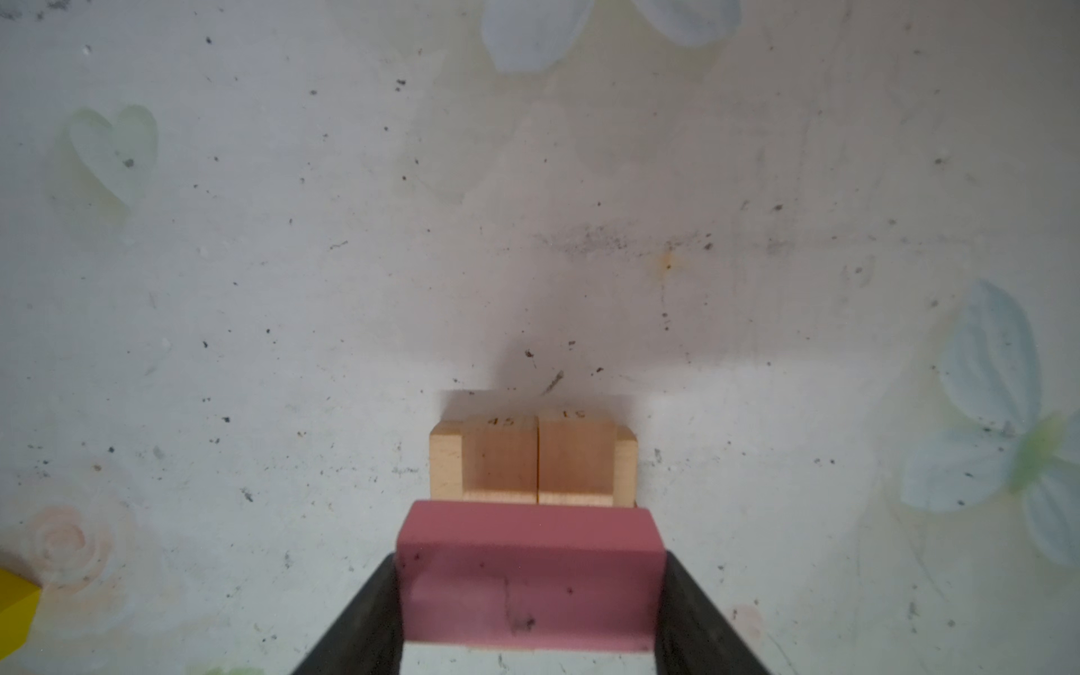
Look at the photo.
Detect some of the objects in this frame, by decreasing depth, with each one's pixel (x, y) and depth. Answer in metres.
- wooden block: [445, 439]; 0.136 m
- wooden block: [626, 451]; 0.135 m
- wooden block: [499, 455]; 0.122 m
- wooden block: [576, 458]; 0.121 m

